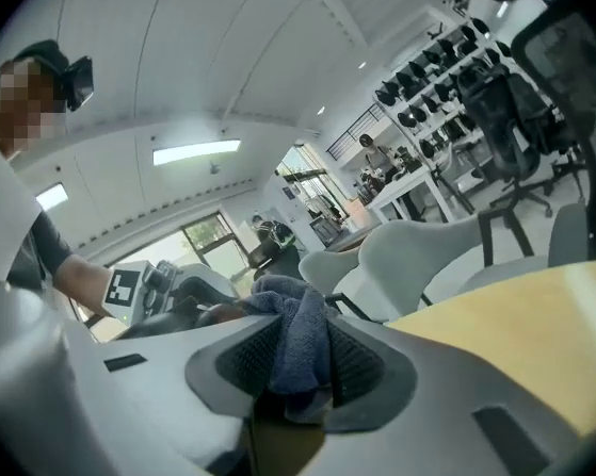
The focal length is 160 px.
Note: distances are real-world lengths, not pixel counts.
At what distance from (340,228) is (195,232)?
12.630ft

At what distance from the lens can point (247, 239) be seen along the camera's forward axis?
10.842ft

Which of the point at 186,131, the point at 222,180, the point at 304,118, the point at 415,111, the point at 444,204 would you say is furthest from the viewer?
the point at 222,180

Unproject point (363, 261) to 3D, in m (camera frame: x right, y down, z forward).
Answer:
(0.210, 0.077, 0.496)

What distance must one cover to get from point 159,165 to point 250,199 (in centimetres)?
230.4

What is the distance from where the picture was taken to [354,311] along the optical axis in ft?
2.05

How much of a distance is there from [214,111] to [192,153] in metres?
0.67

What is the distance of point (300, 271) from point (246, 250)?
2950mm

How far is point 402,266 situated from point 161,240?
3.79 m

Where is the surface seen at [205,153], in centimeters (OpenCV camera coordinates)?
(-122.9, -109.8, 180.6)

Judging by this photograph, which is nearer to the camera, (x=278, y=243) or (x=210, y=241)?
(x=278, y=243)

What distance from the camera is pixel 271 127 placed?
242.9 cm

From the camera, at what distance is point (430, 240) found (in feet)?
1.53

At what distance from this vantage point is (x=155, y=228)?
2.42m

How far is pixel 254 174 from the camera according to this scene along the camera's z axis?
381.8cm

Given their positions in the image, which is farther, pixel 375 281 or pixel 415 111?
pixel 415 111

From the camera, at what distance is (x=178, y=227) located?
2.91m

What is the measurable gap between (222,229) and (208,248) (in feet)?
1.87

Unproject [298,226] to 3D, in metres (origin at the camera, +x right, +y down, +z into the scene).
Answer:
(-0.001, -0.284, 3.895)

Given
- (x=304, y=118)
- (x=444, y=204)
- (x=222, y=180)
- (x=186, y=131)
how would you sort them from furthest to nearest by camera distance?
1. (x=222, y=180)
2. (x=304, y=118)
3. (x=186, y=131)
4. (x=444, y=204)

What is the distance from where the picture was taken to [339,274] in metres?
1.06

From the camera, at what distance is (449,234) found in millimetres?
427

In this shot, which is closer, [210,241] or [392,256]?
[392,256]
